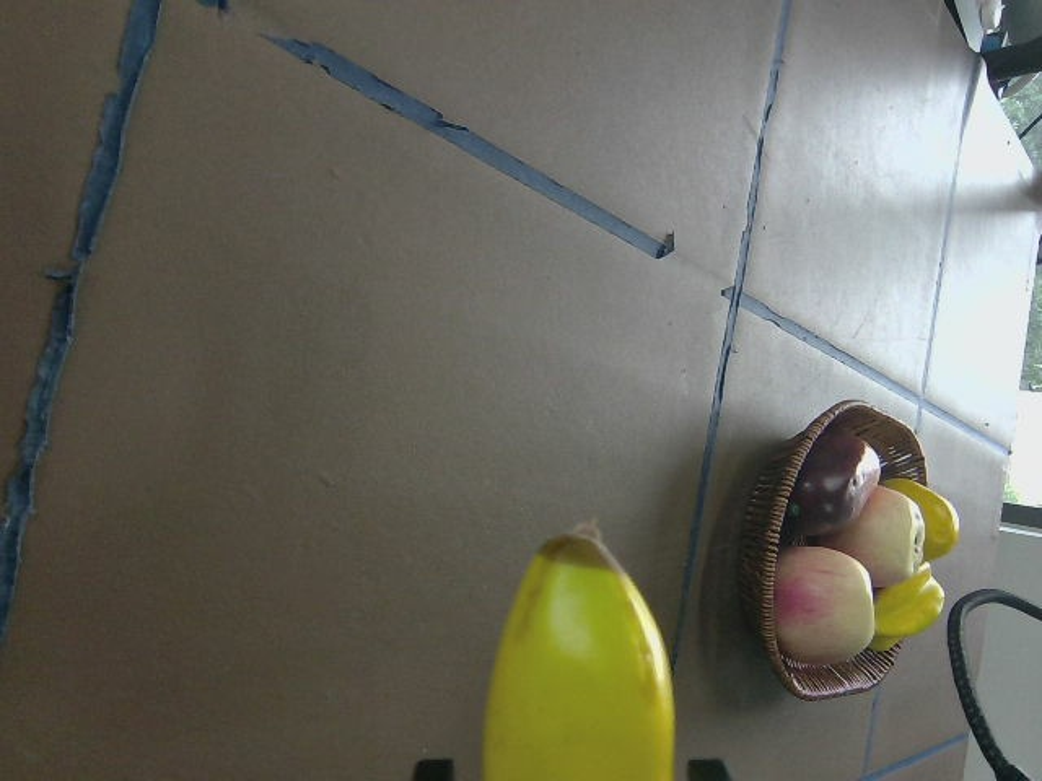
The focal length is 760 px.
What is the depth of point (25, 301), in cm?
23.3
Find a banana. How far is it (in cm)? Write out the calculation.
Pixel: (580, 692)
Endpoints: (497, 654), (665, 654)
Apparent size = 665 - 497 = 168 px
Actual size ≈ 3.1 cm
Depth = focal length × actual size / apparent size = 760 × 3.1 / 168 = 14.0 cm
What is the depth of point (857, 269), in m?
0.660
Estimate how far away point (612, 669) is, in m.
0.131
